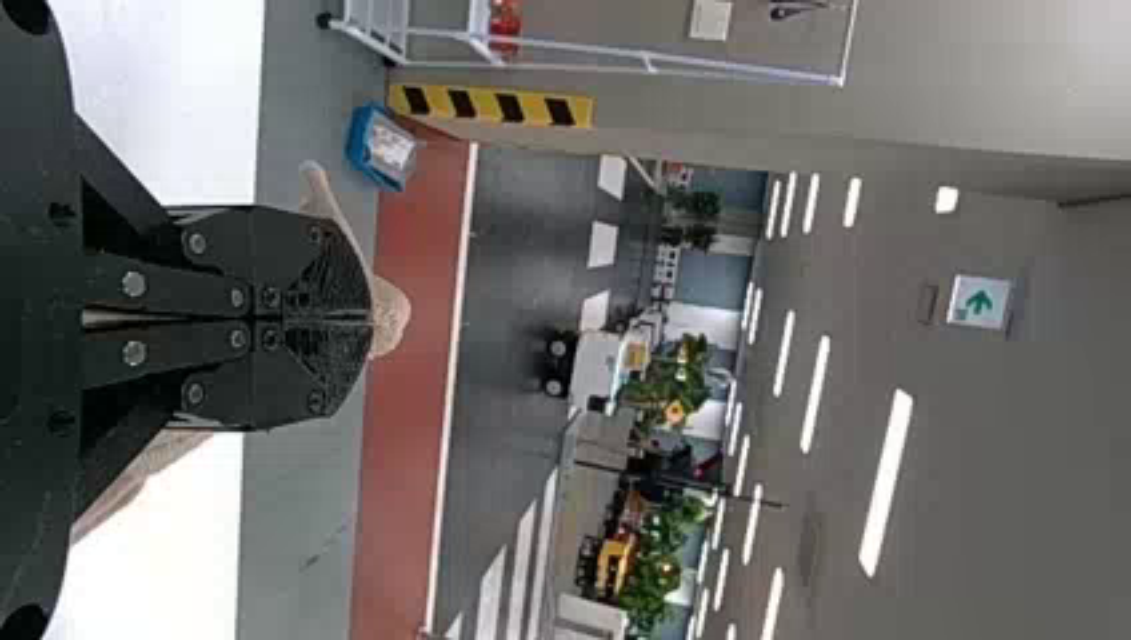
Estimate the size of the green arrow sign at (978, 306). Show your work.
Real span ≈ 22.0 cm
Edges: (976, 327), (982, 279)
Apparent span = sqrt((982 - 976)^2 + (327 - 279)^2) = 48 px
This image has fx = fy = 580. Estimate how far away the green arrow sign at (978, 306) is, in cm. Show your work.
Distance = focal length * real span / apparent span = 580 * 22.0 / 48 = 265.8 cm
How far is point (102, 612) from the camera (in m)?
0.502
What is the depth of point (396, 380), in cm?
262.0
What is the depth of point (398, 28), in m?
1.988
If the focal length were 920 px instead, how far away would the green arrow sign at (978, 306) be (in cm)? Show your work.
Distance = focal length * real span / apparent span = 920 * 22.0 / 48 = 421.7 cm
